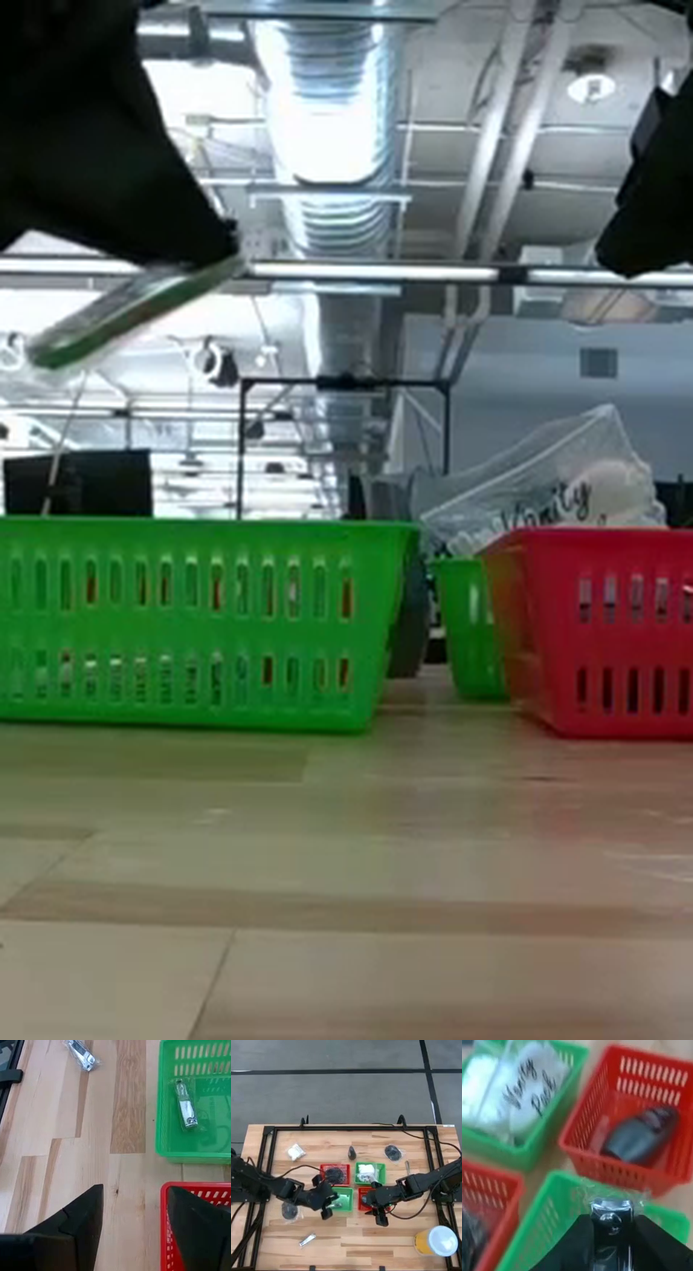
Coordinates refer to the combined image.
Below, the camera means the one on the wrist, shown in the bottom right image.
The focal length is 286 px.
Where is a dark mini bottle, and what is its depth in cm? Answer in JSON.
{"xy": [638, 1134], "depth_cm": 26.4}
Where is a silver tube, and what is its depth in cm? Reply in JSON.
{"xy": [609, 1229], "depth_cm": 9.5}
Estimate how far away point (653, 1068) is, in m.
0.313
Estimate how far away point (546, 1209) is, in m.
0.233
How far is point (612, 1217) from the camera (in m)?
0.095
